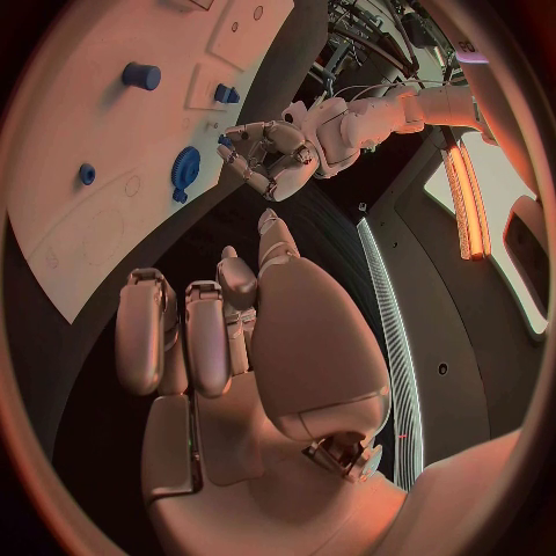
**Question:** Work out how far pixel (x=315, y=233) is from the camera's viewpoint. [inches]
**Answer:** Approximately 59.1 inches.

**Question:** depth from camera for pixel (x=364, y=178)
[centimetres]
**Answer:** I'd estimate 230.8 centimetres.

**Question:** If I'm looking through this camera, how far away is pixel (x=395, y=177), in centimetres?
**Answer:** I'd estimate 219.8 centimetres.

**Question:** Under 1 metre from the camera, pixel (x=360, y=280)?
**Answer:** No.

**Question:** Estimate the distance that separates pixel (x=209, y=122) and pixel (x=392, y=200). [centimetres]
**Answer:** roughly 309.5 centimetres

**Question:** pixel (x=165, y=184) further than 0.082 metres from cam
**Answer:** Yes.

